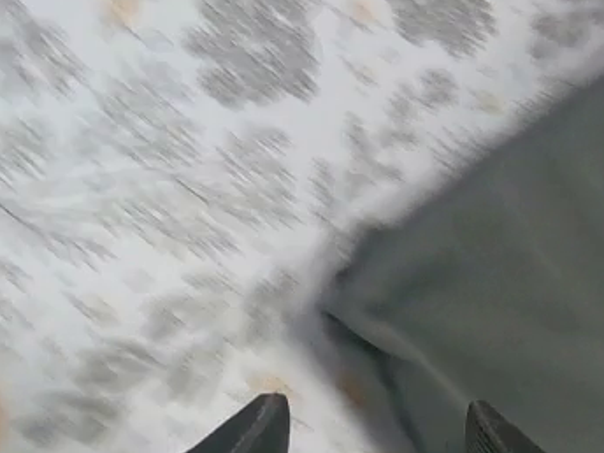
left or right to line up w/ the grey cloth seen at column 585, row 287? Right
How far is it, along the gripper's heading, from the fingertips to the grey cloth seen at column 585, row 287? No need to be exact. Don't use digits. One hundred forty-nine millimetres
